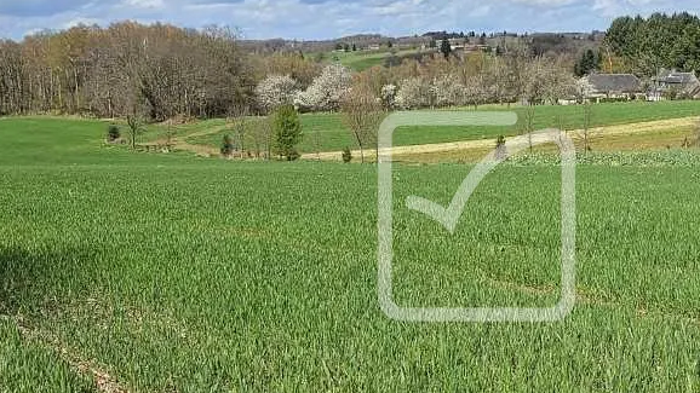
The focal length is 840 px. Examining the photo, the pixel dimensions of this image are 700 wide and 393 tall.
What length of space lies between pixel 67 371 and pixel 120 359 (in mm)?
687

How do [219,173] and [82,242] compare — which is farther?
[219,173]

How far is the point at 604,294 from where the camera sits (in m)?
11.7

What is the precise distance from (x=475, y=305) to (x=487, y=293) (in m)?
0.78

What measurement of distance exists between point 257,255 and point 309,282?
3059mm

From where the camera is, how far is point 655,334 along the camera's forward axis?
28.7 feet

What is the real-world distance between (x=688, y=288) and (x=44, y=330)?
825 centimetres

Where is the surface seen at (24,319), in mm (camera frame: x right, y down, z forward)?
(-3750, 1460, 10486)

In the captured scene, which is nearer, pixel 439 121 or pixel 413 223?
pixel 439 121

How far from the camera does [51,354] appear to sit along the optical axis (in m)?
8.54

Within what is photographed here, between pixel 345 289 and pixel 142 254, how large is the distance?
532cm

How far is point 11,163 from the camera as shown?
2911 inches

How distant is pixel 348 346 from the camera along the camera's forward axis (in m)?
8.53

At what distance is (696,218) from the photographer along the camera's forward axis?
63.1 ft

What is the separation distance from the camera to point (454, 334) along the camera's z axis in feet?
29.8

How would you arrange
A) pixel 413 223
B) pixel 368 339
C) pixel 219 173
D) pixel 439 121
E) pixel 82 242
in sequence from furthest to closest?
pixel 219 173 > pixel 413 223 > pixel 82 242 > pixel 439 121 > pixel 368 339

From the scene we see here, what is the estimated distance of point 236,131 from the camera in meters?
81.0

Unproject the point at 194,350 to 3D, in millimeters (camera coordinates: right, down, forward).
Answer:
(-1518, 1544, 8668)

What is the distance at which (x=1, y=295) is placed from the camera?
12.2 metres

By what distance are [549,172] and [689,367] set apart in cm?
3292

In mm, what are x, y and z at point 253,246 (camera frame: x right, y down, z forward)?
(-1825, 984, 16870)

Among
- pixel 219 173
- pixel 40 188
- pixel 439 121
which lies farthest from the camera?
pixel 219 173

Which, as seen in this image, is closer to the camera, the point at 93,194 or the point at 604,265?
the point at 604,265
